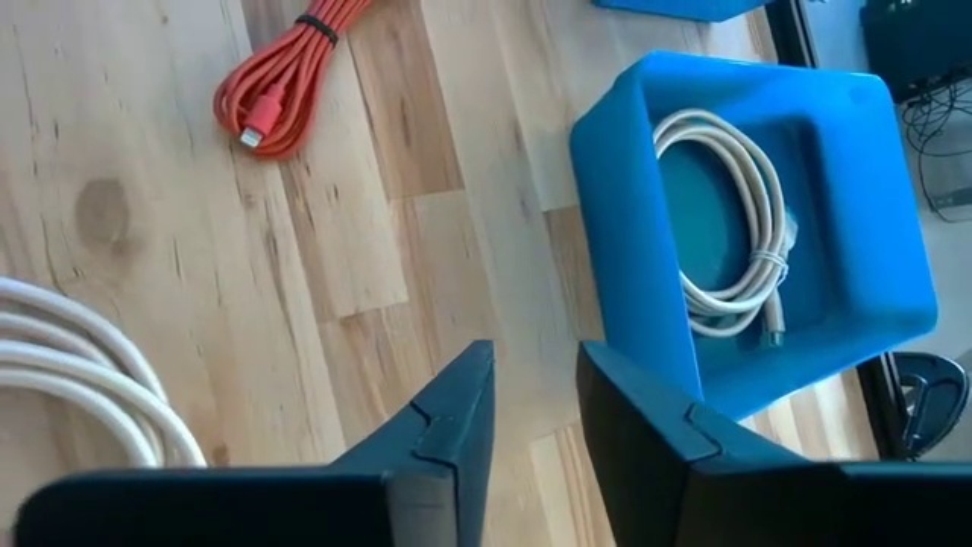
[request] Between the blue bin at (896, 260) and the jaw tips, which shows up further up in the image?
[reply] the blue bin at (896, 260)
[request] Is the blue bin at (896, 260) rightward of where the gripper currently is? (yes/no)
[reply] yes
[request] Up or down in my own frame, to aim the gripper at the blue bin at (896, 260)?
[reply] down
